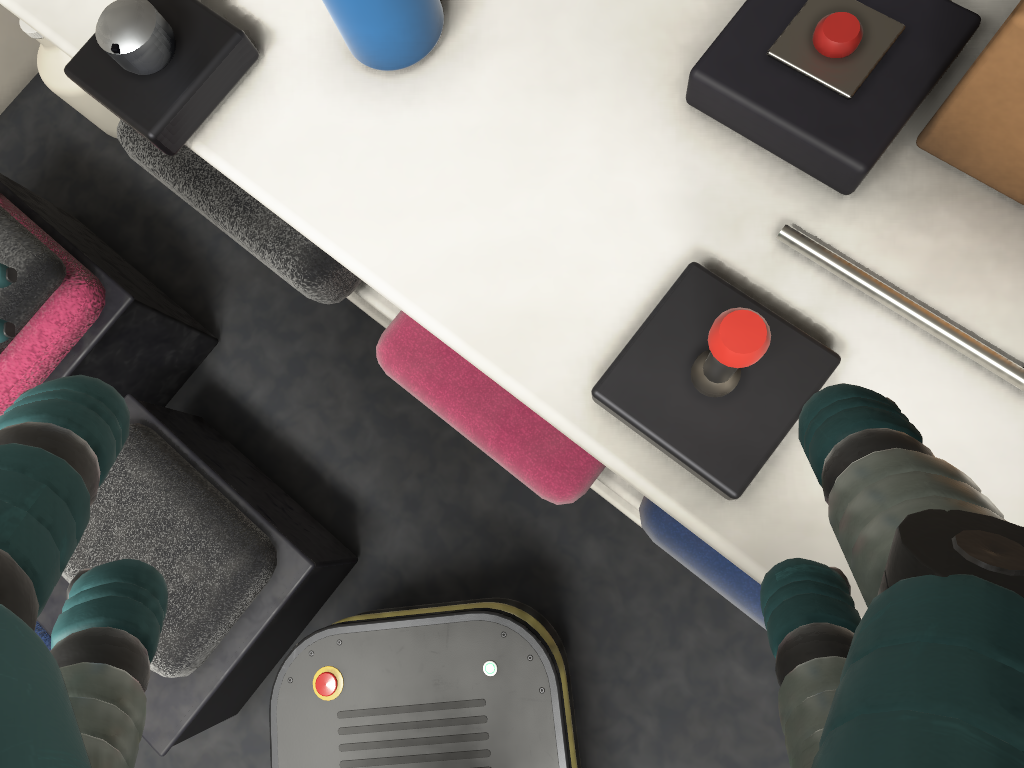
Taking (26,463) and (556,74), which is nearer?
(26,463)

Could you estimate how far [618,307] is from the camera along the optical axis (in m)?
0.419

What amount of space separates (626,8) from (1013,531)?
1.546 ft

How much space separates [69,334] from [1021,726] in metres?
1.323

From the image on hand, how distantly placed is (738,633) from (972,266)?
922 millimetres

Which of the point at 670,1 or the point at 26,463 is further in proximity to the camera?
the point at 670,1

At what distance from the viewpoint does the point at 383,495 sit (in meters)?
1.301

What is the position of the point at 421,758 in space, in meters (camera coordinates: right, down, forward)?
(-0.128, 0.528, 0.962)

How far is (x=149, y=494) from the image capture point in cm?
106.7

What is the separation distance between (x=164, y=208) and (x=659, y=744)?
1464 mm

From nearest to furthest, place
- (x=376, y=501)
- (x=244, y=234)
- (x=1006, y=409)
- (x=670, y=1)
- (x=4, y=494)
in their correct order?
(x=4, y=494)
(x=1006, y=409)
(x=670, y=1)
(x=244, y=234)
(x=376, y=501)

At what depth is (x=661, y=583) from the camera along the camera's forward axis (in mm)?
1197

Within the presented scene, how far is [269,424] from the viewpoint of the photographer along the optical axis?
1.364m

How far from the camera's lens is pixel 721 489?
369mm

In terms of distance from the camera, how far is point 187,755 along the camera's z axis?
125.3cm

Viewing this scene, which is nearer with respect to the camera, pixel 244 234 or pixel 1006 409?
pixel 1006 409

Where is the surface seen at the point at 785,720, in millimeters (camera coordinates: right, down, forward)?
(43, 53, 107)

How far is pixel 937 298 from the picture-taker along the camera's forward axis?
0.393m

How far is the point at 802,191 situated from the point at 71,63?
506mm

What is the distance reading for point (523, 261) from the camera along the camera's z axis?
17.07 inches

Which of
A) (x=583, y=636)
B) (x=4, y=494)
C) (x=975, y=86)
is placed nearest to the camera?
(x=4, y=494)

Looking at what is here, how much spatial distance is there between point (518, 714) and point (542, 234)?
76.5cm

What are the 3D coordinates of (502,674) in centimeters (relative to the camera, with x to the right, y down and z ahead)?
(-1.4, 41.4, 97.1)
